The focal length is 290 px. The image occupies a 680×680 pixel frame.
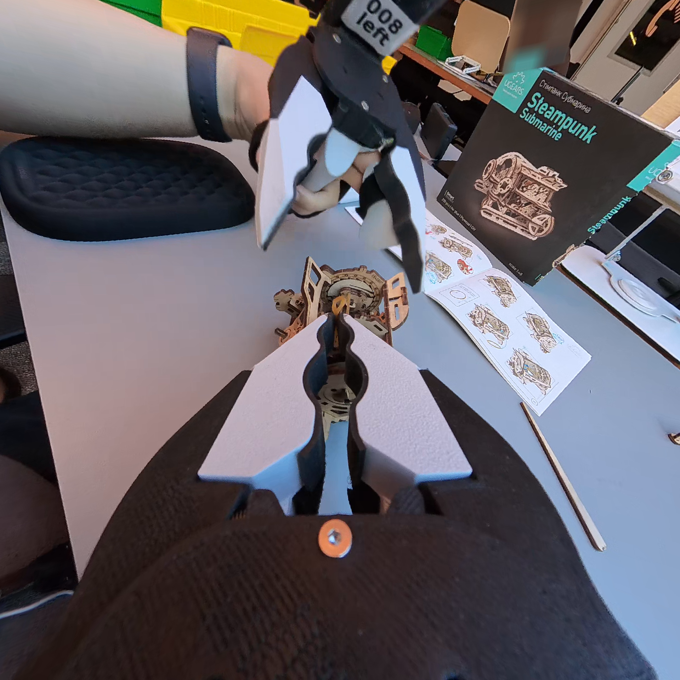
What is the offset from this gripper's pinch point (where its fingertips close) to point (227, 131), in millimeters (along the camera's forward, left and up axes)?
(86, 92, 162)

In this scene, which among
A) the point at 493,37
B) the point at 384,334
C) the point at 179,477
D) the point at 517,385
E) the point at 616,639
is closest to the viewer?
the point at 616,639

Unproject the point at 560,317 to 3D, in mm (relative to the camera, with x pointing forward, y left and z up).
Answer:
(354, -274, 28)

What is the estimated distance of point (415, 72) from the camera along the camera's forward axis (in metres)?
1.910

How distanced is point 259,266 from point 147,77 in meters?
0.150

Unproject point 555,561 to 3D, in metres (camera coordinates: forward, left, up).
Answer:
(0.051, -0.038, -0.039)

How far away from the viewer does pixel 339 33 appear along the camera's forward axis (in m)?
0.178

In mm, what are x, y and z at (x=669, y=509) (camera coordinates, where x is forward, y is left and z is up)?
(230, -266, -137)

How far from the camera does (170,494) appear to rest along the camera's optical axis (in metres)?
0.061

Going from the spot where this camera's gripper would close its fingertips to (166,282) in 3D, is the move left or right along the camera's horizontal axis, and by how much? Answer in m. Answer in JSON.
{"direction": "left", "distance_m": 0.130}

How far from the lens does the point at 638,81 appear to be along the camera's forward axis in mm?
2875

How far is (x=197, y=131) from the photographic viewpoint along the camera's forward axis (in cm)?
24.2

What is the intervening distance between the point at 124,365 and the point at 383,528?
0.185 meters

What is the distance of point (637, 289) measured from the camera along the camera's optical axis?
0.443 m

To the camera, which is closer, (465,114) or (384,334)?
(384,334)

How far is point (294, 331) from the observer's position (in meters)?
0.158

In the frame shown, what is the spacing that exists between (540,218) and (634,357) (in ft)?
0.678

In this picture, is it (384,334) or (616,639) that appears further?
(384,334)

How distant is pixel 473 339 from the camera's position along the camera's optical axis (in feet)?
0.903

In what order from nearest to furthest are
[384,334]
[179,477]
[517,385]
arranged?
[179,477], [384,334], [517,385]

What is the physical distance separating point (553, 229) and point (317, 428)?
0.393 metres

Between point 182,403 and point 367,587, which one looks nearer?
point 367,587

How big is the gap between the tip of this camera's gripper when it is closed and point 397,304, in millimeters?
43

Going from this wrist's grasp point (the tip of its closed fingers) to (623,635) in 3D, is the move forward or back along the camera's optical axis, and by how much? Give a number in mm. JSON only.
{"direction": "back", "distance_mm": 110}

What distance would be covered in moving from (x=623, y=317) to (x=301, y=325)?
499 millimetres

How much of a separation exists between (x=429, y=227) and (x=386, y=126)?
0.707 ft

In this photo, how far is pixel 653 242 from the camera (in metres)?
1.024
